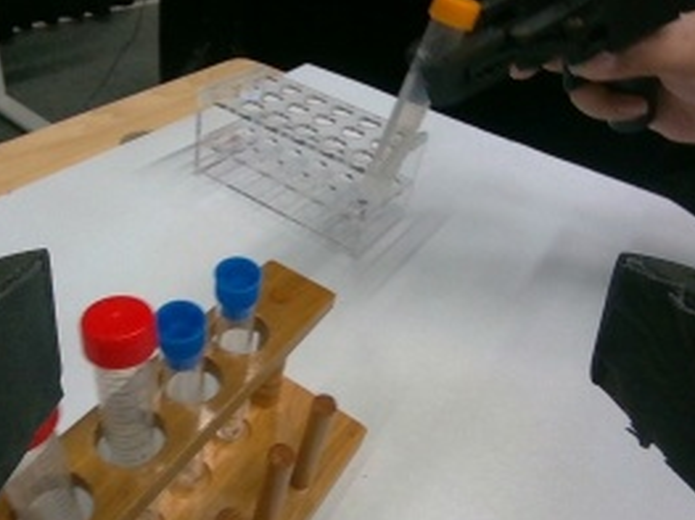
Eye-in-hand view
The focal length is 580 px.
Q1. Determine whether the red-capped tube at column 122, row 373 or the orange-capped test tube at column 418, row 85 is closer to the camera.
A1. the red-capped tube

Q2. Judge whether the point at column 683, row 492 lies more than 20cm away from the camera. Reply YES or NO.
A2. YES

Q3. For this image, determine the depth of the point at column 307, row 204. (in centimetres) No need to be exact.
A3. 45cm

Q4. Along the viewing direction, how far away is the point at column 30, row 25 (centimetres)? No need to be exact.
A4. 210cm

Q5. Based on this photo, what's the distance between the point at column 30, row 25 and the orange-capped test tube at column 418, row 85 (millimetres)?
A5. 2373mm

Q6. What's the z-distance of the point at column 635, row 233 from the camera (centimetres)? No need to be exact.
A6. 51cm

